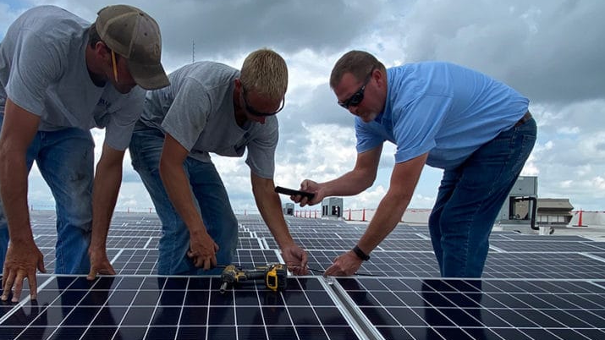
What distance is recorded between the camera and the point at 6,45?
360cm

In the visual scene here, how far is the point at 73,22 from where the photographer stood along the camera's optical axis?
3497 mm

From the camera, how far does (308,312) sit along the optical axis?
8.82ft

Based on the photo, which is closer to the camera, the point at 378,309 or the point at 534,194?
the point at 378,309

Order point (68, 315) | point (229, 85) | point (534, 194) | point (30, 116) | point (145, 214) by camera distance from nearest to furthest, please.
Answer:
point (68, 315)
point (30, 116)
point (229, 85)
point (534, 194)
point (145, 214)

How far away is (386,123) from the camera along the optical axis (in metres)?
4.17

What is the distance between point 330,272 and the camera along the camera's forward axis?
3625 mm

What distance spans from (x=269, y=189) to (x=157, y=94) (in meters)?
1.37

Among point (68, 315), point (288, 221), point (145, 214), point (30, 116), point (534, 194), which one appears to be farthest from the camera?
point (145, 214)

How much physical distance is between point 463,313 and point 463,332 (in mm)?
340

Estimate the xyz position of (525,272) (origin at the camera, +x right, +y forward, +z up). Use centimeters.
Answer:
(252, 534, -116)

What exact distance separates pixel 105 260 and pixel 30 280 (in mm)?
1026

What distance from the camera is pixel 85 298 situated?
2847 millimetres

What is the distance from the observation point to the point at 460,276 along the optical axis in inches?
170

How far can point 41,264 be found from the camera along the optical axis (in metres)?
2.99

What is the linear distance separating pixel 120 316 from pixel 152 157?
2.25m

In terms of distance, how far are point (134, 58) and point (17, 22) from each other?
1.02m

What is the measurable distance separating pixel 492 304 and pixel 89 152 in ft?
11.6

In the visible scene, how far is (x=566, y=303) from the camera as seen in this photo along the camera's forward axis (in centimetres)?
322

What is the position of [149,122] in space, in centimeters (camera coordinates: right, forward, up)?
(-145, 451, 45)

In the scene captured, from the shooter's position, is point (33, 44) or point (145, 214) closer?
point (33, 44)

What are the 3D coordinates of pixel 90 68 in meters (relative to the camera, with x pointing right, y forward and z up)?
(-1.60, 3.61, 0.76)

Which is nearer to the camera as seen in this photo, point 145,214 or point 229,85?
point 229,85
